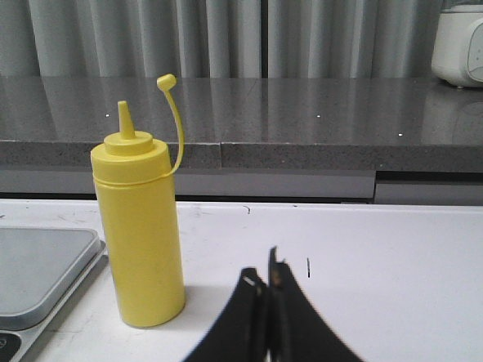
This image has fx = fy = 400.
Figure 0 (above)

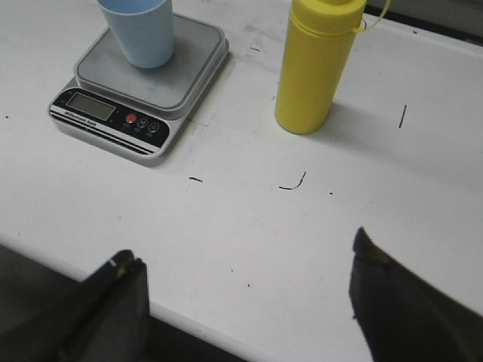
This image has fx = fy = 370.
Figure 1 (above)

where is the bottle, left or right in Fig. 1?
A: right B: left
A
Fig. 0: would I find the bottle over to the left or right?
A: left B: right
A
